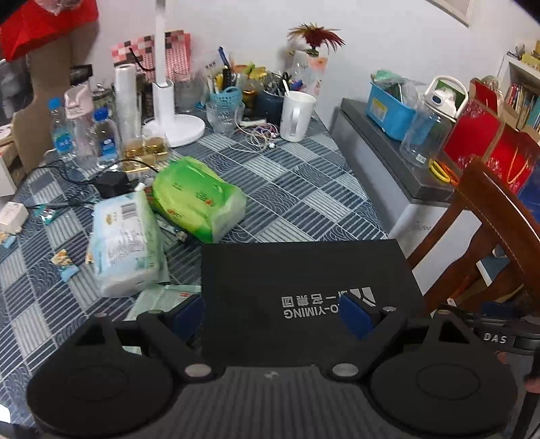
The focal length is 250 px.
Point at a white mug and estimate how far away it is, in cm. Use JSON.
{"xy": [297, 114], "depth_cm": 55.1}
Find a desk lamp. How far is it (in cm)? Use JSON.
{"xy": [168, 111], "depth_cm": 55.0}
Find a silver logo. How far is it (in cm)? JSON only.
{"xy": [310, 312], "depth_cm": 29.0}
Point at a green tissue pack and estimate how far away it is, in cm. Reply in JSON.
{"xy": [199, 199], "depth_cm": 33.4}
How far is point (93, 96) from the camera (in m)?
0.420
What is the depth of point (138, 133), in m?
0.488
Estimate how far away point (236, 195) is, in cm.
37.3
